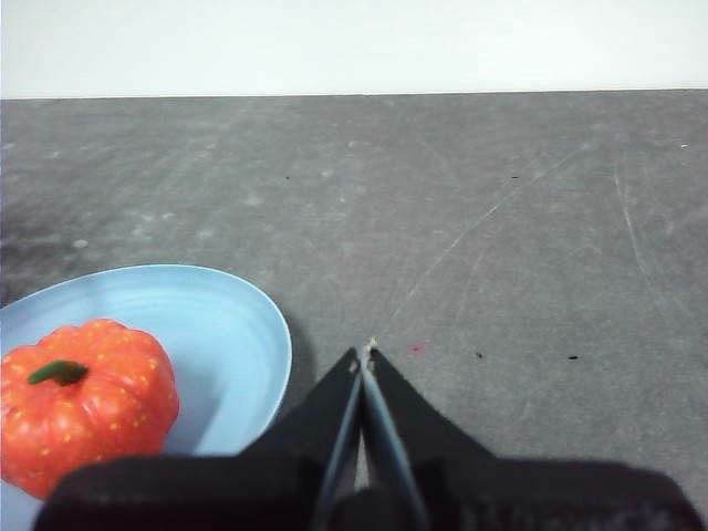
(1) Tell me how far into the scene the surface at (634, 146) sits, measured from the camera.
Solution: roughly 53.4 cm
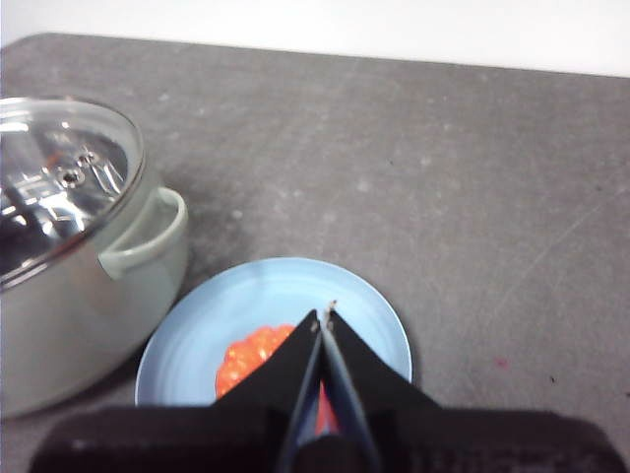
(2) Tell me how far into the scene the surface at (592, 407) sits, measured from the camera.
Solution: roughly 31.9 cm
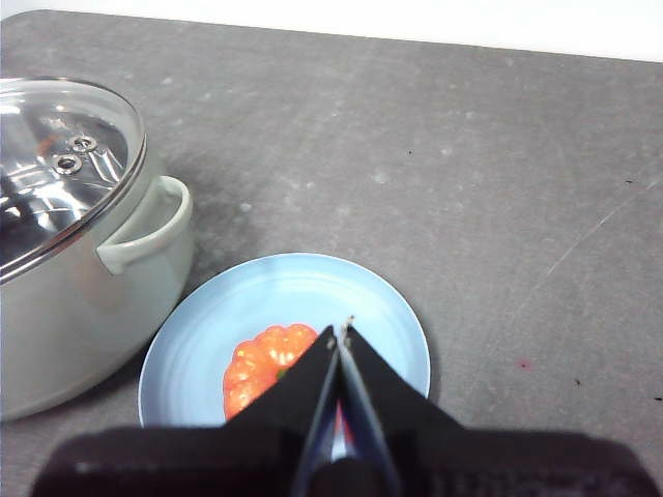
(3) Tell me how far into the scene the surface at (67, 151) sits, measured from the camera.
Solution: roughly 39.7 cm
